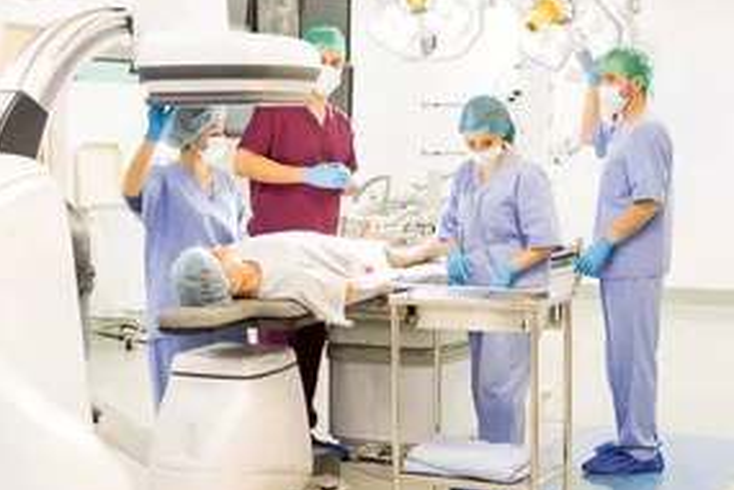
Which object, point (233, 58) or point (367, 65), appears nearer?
point (233, 58)

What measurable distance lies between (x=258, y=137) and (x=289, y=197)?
265mm

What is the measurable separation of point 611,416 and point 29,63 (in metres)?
3.79

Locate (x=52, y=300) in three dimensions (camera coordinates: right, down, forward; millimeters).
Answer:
(-715, 126, 3157)

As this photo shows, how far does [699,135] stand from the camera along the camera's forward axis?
35.2 feet

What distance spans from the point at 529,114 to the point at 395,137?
11.3ft

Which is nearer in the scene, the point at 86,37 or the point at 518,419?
the point at 86,37

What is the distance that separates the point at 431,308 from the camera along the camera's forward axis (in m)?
4.16

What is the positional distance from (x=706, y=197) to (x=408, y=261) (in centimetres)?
596

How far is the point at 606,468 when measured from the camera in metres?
5.30

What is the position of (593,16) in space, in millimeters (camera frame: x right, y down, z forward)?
(1148, -1154, 7072)

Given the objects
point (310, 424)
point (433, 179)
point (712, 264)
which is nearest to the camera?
point (310, 424)

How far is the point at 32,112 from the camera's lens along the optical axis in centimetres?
351

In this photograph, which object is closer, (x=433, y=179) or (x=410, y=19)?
(x=410, y=19)

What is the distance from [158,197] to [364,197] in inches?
175

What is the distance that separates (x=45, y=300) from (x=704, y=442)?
11.7ft

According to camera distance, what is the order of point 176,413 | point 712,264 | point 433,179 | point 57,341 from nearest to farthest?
point 57,341
point 176,413
point 433,179
point 712,264

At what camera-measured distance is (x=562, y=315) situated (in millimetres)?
4296

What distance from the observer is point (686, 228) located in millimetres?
10741

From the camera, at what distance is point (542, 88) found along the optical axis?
8111 mm

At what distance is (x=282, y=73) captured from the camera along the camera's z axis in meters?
3.61

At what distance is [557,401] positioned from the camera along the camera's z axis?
6790 mm

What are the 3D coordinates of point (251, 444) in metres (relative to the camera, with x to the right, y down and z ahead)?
(-0.36, 0.61, 4.28)
